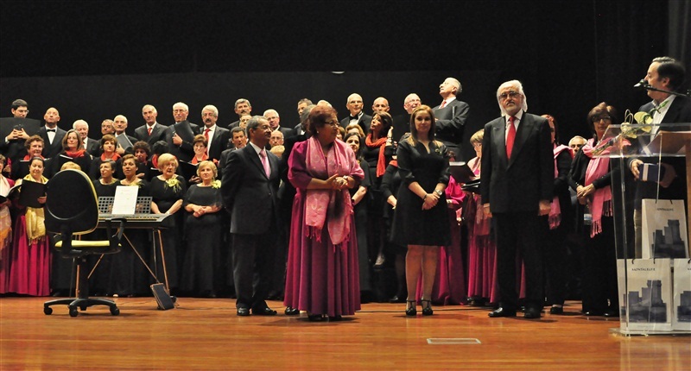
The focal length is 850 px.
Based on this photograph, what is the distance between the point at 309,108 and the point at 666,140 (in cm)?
235

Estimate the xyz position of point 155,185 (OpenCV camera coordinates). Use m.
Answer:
(-1.81, 0.00, 8.14)

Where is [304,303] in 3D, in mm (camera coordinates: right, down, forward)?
(-265, 761, 5500)

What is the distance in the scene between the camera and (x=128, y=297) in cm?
808

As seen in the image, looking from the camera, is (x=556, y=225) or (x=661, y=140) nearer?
(x=661, y=140)

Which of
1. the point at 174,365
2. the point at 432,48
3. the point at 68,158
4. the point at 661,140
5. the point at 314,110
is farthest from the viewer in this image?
the point at 432,48

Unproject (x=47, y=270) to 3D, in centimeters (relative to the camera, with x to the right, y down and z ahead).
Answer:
(-294, 84, 842)

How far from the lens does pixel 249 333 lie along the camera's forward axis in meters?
4.75

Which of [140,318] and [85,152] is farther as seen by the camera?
[85,152]

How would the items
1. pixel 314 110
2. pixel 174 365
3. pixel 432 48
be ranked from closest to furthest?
pixel 174 365, pixel 314 110, pixel 432 48

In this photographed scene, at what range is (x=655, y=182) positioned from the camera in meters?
4.52

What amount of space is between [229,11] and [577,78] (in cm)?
424

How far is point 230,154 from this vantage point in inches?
240

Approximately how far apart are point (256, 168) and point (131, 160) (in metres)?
2.41

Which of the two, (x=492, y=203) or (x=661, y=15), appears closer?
(x=492, y=203)

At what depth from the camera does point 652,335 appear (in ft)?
14.7

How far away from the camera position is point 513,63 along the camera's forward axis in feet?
33.6

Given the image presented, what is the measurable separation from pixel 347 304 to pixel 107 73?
6.41 meters

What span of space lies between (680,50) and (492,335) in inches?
128

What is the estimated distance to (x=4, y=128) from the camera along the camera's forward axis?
922 cm

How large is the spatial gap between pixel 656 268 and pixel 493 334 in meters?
0.92

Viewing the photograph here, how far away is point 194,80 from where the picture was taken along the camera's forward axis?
35.2 feet

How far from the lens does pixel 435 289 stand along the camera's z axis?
7.00 meters
